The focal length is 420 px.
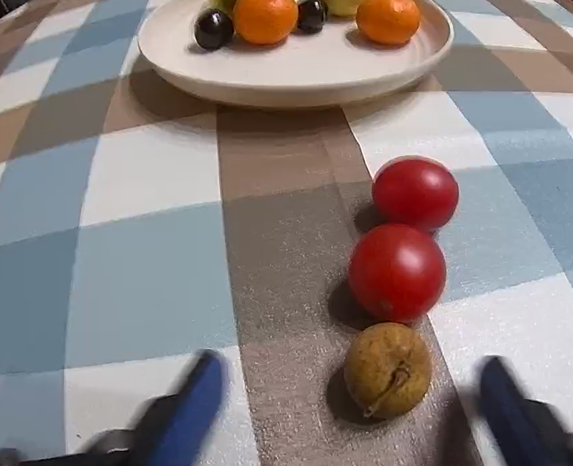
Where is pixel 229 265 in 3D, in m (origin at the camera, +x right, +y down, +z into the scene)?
(-0.025, 0.014, 0.177)

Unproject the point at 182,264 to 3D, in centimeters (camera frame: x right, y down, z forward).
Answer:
(-4.6, 1.3, 17.9)

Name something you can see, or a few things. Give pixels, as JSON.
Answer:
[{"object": "cream plate", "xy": [295, 75]}]

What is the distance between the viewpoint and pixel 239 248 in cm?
18.3

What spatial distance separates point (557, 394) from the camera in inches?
5.06

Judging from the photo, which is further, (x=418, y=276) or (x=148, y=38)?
(x=148, y=38)

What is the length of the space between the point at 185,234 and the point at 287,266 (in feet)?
0.167

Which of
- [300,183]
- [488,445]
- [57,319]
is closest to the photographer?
[488,445]

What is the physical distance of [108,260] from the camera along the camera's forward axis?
7.18 inches

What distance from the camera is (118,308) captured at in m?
0.167

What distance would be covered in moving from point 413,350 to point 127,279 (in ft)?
0.407

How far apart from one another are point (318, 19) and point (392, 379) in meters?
0.274

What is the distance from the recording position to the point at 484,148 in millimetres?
220

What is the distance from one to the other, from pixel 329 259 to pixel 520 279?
0.286ft

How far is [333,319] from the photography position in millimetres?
159

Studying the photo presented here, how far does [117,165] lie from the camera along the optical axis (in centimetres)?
22.3

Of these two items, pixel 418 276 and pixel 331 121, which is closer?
pixel 418 276

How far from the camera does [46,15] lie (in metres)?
0.425
